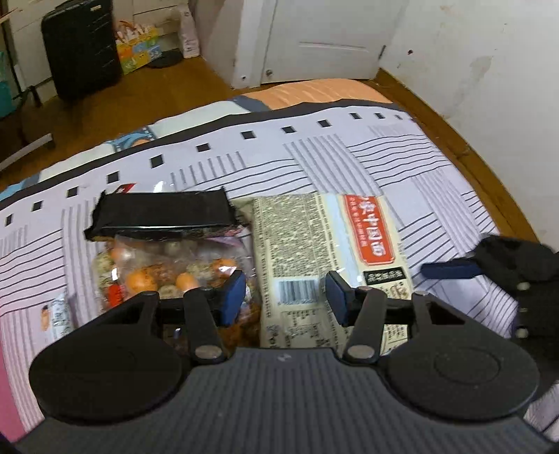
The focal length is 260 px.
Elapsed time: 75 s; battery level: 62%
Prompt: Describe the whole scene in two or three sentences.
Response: Several packages lie close together on a striped cloth with rows of dark markings, including a clear bag with orange and brown contents and a pale rectangular packet. Dark gripper parts with blue tips reach in from the bottom of the view. Behind the cloth there is a wooden floor, with a pale wall or panel and some items in the background.

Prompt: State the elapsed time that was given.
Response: The elapsed time is 75 s.

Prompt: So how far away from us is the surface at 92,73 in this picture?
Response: It's roughly 34.4 inches from the lens.

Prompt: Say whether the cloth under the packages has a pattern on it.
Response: Yes, stripes and dark markings.

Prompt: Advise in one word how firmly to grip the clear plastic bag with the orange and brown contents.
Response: Gently

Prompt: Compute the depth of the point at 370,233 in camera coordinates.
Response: That's 8.2 inches.

